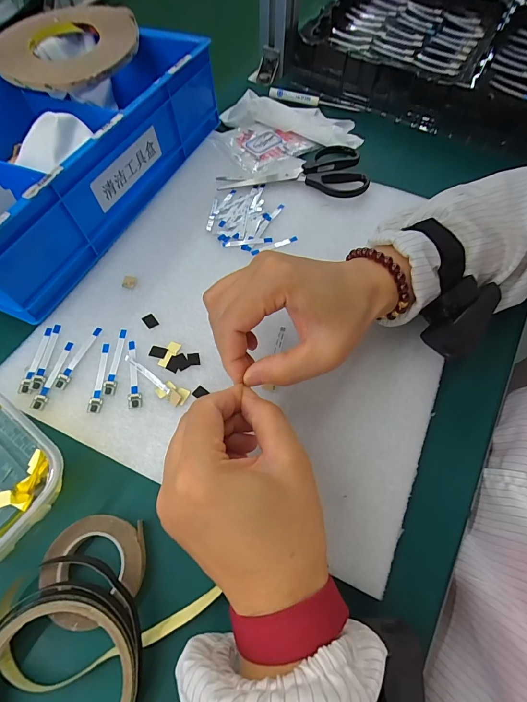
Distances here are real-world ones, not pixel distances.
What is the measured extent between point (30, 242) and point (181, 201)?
15.7 cm

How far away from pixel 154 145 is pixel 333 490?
1.218ft

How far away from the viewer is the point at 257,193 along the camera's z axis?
37.5 cm

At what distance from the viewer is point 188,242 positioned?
0.353 m

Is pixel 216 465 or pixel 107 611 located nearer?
pixel 216 465

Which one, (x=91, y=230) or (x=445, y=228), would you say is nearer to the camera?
(x=445, y=228)

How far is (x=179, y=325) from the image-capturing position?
1.008 ft

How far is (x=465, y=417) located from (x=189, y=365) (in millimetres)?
233

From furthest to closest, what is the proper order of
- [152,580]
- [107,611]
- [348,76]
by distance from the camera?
1. [348,76]
2. [152,580]
3. [107,611]

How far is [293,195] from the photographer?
376 mm

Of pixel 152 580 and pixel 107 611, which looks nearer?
pixel 107 611

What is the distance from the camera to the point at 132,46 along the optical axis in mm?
374

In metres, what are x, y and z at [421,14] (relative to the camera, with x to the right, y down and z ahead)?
(0.247, -0.527, 0.539)

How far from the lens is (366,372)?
289mm

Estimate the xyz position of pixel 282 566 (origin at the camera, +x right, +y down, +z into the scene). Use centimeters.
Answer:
(0.9, 10.0, 16.0)

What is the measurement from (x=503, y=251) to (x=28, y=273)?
1.269ft

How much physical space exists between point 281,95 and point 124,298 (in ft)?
1.181

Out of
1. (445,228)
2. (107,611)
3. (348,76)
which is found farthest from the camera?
(348,76)

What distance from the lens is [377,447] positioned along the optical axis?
0.264 meters

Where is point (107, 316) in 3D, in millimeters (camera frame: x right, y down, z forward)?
(-140, -31, 309)

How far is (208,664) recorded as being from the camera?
15.8 cm

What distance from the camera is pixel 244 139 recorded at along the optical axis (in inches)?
16.44

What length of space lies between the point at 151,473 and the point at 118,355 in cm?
10.4
